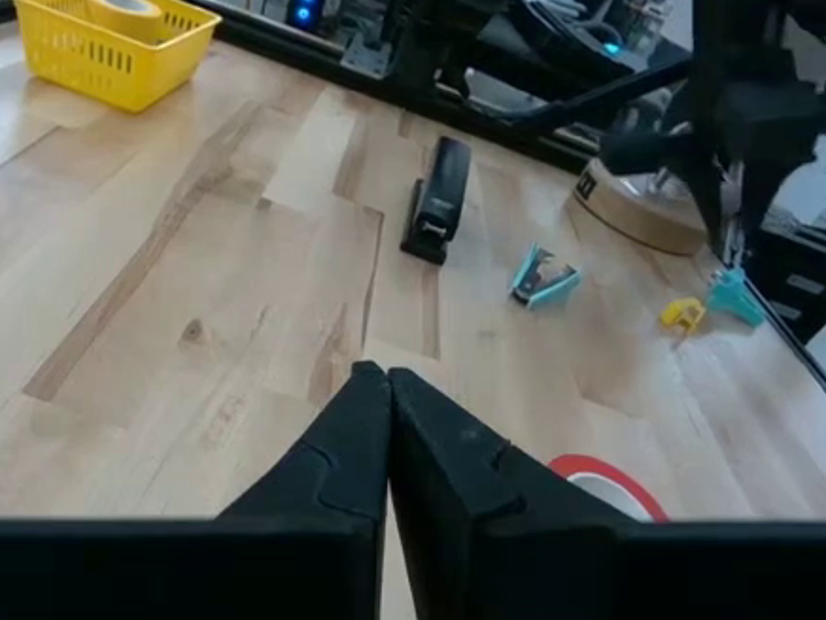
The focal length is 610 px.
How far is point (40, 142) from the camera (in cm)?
36.4
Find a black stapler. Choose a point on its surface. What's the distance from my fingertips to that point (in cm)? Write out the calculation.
Where the fingertips would meet: at (387, 393), depth ≈ 11.0 cm
Black stapler: at (435, 203), depth ≈ 43.8 cm
Forward = object depth - fingertip depth = 43.8 - 11.0 = 32.8 cm
Right of the fingertips ≈ 6.5 cm
Down from the fingertips ≈ -7.8 cm
Straight-line distance = √(forward² + right² + down²) = √(32.8² + 6.5² + (-7.8)²) = 34.3 cm
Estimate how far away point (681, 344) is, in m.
0.416
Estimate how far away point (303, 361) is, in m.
0.295
